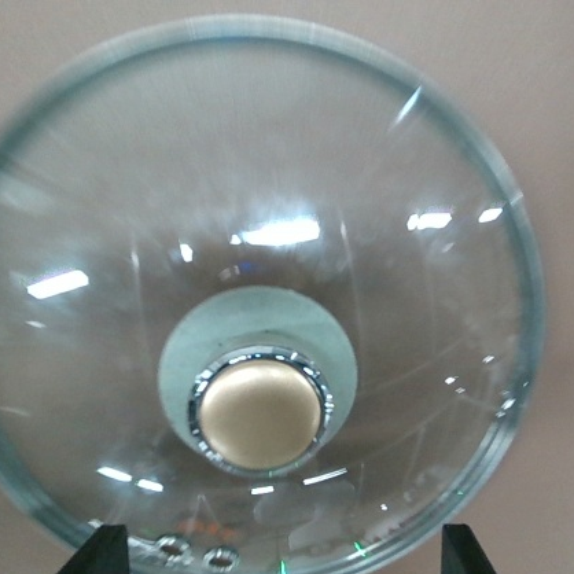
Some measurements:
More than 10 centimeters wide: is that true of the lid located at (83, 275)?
yes
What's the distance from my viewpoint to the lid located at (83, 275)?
about 20.6 centimeters
